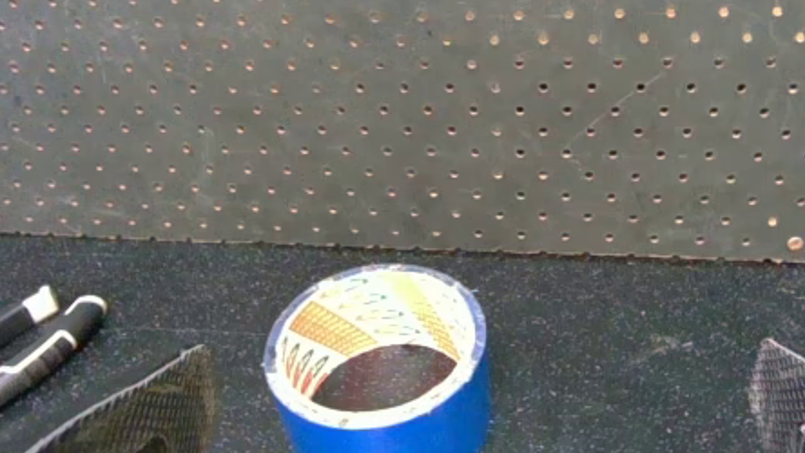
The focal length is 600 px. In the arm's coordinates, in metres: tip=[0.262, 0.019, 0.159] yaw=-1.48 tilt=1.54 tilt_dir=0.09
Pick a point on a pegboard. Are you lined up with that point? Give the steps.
Pegboard: at (633, 53)
Going straight down, the gripper lands: below the image
Gap right in the image ~ 0.073 m
Gap up in the image ~ 0.228 m
Image right, in the arm's axes = (cos(yaw), sin(yaw)) = (cos(-1.48), sin(-1.48)) = (0.091, -0.996)
Image up, in the arm's axes = (-sin(yaw), cos(yaw)) = (0.996, 0.091)
Move = gap right * image right + gap up * image up = 0.073 * (0.091, -0.996) + 0.228 * (0.996, 0.091) = (0.234, -0.052) m
Target = tip + move = (0.262, 0.019) + (0.234, -0.052) = (0.496, -0.033) m
Length of the move = sqrt(0.234**2 + (-0.052)**2) = 0.240 m
Lined up (within 0.02 m)? 0.240 >= 0.02, so no
